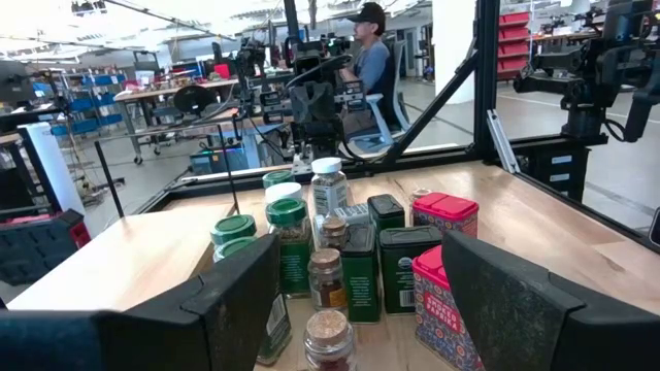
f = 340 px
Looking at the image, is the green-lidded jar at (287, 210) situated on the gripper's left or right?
left
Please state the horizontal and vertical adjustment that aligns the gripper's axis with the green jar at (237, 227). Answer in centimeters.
10.2 cm to the left, 9.0 cm down
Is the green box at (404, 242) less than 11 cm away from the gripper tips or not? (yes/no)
no
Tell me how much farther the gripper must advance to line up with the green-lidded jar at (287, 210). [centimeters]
approx. 22.8 cm
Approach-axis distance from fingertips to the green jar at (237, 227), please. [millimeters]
approx. 195 mm
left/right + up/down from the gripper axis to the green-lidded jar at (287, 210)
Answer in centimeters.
5.8 cm to the left, 8.7 cm down
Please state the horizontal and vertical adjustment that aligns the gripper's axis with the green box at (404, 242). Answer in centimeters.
5.7 cm to the right, 9.8 cm down
